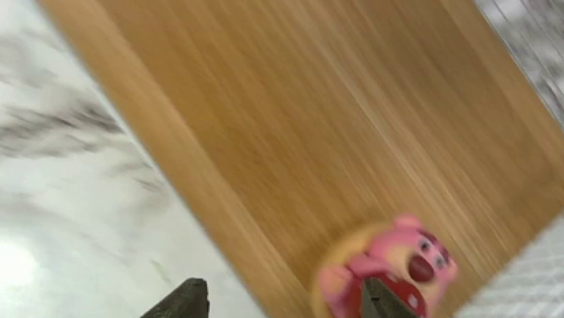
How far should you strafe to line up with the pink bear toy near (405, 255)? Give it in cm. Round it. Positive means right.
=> +5
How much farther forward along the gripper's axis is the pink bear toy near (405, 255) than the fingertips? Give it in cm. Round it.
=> 5
